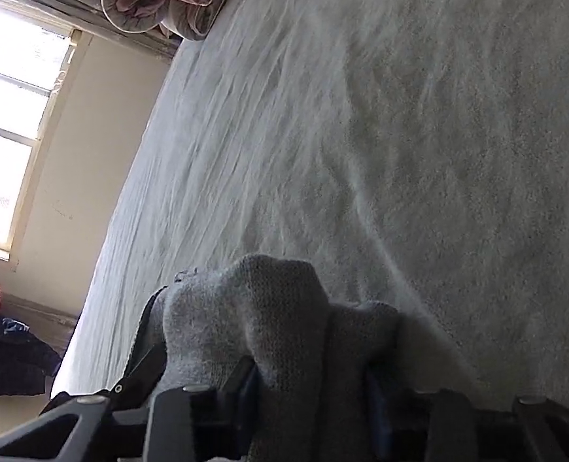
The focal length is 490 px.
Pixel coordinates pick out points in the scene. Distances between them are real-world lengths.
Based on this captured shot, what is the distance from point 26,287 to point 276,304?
2952 mm

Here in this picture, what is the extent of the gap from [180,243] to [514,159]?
1.344 feet

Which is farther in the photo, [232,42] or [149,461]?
[232,42]

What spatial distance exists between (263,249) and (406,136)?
125mm

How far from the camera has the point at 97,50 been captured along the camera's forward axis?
2340 millimetres

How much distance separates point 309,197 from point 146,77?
8.066 ft

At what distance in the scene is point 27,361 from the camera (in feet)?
7.522

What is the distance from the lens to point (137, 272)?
0.719 meters

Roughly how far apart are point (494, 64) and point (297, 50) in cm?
22.9

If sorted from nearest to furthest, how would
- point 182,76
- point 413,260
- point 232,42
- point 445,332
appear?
1. point 445,332
2. point 413,260
3. point 232,42
4. point 182,76

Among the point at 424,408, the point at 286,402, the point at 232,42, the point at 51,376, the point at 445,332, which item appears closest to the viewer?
the point at 424,408

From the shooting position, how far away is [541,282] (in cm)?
10.8

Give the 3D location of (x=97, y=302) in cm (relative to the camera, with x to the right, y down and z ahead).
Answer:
(-49.9, 18.6, 121.2)

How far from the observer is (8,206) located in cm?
255.1

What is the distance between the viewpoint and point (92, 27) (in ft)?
7.088

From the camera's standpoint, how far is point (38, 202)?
8.236ft

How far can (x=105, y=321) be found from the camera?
93.2cm

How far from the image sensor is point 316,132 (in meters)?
0.273

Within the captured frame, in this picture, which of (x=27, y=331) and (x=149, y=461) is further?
(x=27, y=331)

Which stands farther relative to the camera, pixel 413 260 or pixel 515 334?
pixel 413 260

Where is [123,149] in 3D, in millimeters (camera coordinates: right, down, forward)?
(-891, -454, 2542)

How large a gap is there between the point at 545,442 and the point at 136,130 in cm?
267.1

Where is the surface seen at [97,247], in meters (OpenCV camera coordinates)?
(-1.091, 0.092, 2.666)
